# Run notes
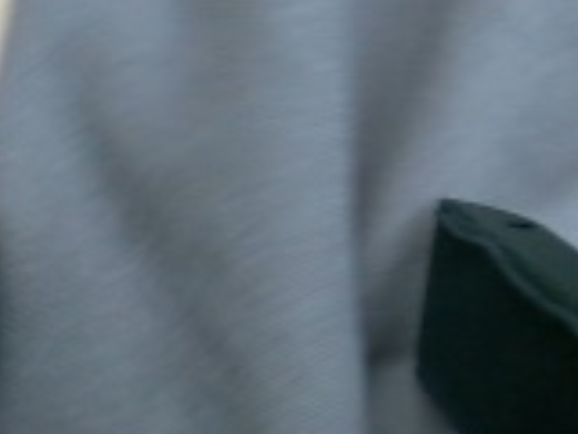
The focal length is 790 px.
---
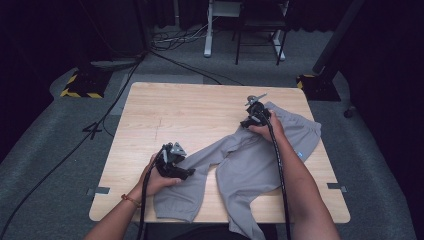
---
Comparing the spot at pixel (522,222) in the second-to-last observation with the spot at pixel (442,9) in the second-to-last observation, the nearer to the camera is the spot at pixel (522,222) in the second-to-last observation.
